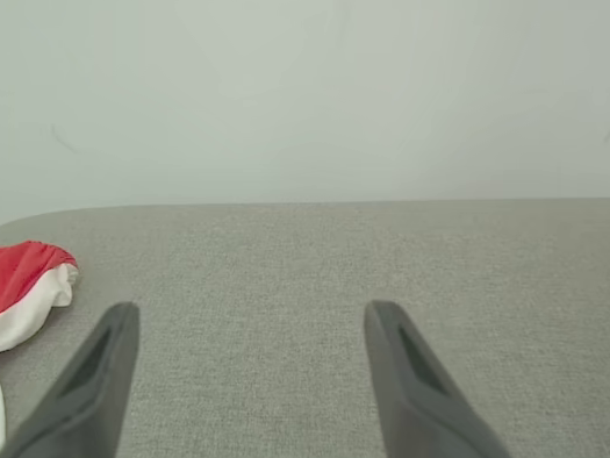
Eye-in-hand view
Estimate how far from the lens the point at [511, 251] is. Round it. 38 centimeters
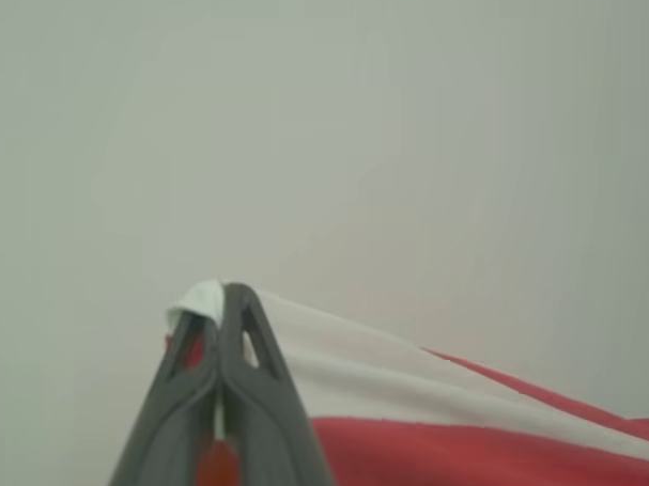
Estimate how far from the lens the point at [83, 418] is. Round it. 26 centimeters
